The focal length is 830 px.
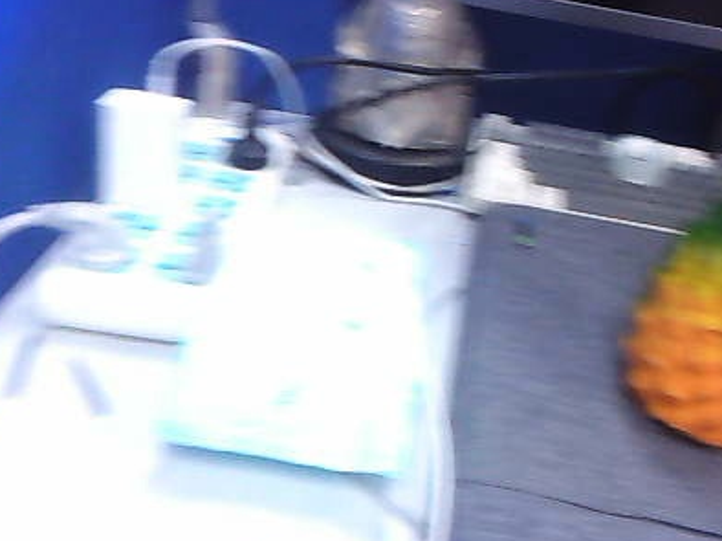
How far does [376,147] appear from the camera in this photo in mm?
704

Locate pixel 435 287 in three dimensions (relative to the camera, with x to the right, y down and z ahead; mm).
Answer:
(52, 12, 579)

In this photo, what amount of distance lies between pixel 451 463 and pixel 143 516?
0.141 metres

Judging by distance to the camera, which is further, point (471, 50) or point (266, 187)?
point (471, 50)

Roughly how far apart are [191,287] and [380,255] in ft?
0.372

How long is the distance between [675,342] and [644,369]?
0.099ft

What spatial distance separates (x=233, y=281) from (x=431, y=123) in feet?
1.002

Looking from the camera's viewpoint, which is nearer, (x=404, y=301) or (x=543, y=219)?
(x=404, y=301)

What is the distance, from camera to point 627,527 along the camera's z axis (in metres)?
0.378

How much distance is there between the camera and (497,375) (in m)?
0.464

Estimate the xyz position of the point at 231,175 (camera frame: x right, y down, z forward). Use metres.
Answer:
(-0.094, -0.070, 0.613)

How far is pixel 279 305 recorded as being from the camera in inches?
17.54

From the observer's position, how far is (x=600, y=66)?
0.757 metres

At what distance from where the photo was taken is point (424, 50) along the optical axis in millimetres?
670

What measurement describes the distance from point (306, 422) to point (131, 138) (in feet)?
0.818

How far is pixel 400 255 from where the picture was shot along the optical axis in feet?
1.700

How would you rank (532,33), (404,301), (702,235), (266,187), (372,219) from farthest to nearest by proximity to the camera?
(532,33) → (372,219) → (266,187) → (404,301) → (702,235)

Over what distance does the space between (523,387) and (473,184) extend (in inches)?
10.05

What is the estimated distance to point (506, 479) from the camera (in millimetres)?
394

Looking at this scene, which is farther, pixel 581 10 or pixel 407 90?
pixel 407 90

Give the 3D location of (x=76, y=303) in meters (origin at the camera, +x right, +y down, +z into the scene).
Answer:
(-0.155, 0.018, 0.471)

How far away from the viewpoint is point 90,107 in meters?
0.584

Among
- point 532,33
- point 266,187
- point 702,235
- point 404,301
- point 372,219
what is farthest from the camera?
point 532,33
